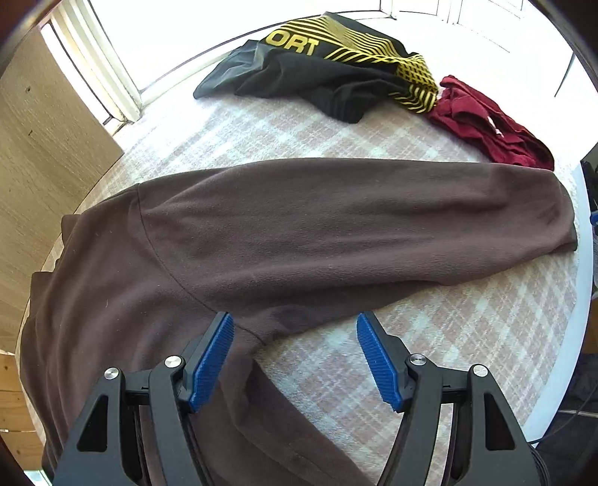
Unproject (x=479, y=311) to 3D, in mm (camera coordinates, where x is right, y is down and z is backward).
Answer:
(155, 51, -141)

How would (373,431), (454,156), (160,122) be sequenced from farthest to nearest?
1. (160,122)
2. (454,156)
3. (373,431)

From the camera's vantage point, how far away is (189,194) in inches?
6.47

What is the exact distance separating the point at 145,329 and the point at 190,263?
62 mm

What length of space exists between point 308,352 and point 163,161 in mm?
241

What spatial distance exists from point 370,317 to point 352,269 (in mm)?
52

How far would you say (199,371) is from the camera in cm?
6.2

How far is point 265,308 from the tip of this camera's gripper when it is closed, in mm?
23

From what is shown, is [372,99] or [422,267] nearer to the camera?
[422,267]

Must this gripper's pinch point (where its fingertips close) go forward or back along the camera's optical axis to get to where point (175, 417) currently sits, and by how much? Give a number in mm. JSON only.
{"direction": "back", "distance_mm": 90}

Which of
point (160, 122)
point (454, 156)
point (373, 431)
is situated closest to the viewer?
point (373, 431)

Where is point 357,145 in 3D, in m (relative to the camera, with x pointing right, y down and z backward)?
(0.056, -0.094, -0.183)

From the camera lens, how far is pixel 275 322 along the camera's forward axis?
0.139 metres

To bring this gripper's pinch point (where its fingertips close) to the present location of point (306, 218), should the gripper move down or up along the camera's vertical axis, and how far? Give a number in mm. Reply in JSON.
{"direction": "up", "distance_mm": 57}

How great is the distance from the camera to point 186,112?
23.7 cm

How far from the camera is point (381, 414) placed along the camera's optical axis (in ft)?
0.404

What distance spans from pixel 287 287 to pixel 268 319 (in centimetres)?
2.4

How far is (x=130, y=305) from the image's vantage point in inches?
5.38

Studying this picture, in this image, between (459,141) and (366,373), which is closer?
(366,373)

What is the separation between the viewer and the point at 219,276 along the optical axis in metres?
0.146

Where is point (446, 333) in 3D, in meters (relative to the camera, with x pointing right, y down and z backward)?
(0.116, 0.063, -0.138)

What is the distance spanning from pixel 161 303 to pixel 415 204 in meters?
0.199

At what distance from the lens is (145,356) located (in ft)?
0.403

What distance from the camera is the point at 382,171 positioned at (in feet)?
0.528

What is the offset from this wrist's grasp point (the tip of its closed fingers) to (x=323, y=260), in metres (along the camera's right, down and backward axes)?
(0.018, -0.029, -0.015)

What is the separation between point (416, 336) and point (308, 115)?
0.223 m

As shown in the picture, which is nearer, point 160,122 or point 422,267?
point 422,267
